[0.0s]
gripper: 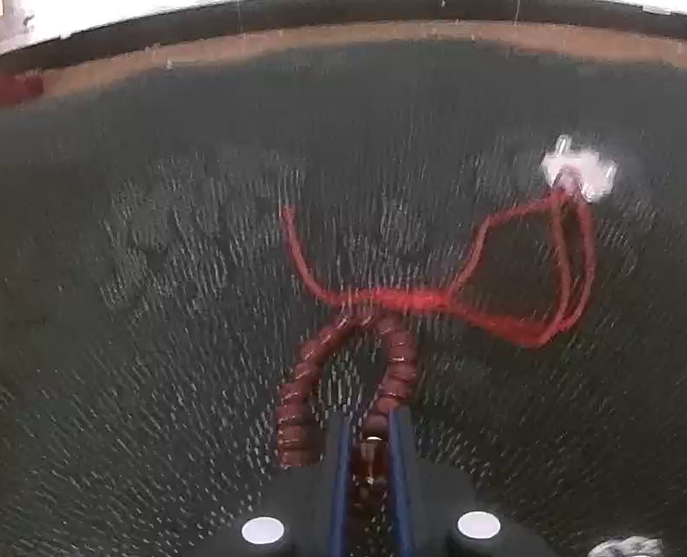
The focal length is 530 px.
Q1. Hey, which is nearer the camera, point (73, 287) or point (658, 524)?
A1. point (658, 524)

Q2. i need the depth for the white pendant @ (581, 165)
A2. 0.221 m

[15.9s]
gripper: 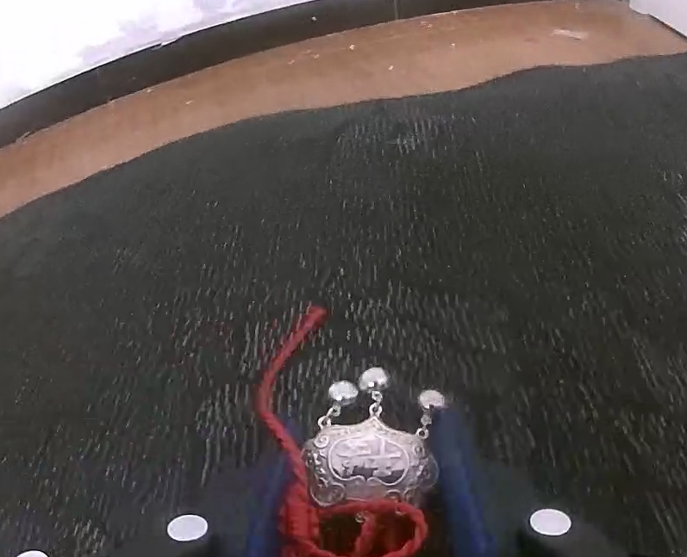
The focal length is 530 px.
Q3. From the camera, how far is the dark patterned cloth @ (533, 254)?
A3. 0.164 m

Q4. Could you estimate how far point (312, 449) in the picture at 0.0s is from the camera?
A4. 0.147 m

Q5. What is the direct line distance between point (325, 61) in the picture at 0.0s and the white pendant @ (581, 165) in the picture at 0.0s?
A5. 0.164 m

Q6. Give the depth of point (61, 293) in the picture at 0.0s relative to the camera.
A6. 0.192 m

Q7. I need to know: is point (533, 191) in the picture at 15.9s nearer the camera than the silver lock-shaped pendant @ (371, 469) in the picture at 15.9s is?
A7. no

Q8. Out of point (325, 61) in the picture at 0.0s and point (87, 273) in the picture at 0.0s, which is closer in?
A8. point (87, 273) in the picture at 0.0s

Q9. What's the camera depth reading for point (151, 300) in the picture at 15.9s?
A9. 0.168 m

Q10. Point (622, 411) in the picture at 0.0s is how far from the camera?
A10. 0.152 m

